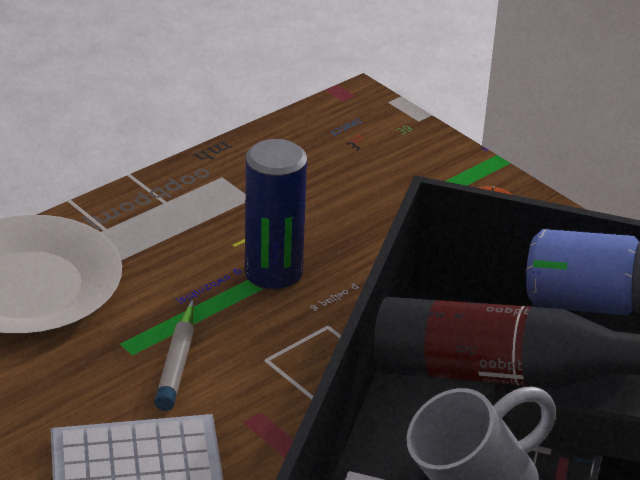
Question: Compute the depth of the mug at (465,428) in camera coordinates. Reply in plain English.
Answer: Somewhere near 1.15 metres.

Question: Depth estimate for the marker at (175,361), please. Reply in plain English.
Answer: It's roughly 1.35 metres from the lens.

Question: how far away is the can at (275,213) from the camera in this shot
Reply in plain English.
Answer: About 1.40 metres.

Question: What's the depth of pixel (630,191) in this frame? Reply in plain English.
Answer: Estimated at 1.84 metres.

